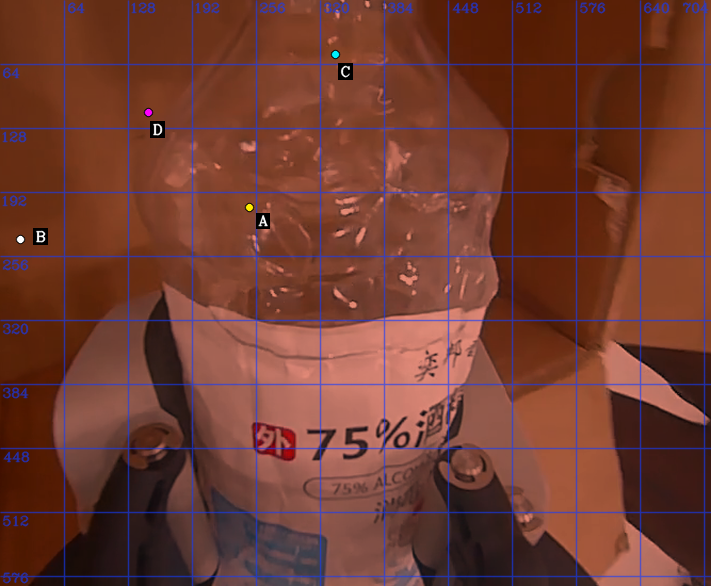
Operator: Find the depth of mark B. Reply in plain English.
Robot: About 243 mm from the camera.
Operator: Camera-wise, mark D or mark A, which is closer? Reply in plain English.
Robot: Mark A is closest.
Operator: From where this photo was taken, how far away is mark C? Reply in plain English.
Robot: Close to 80 mm.
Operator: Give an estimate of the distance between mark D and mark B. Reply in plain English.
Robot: It comes to 91 mm.
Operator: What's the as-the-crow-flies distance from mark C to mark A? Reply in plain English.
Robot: It comes to 27 mm.
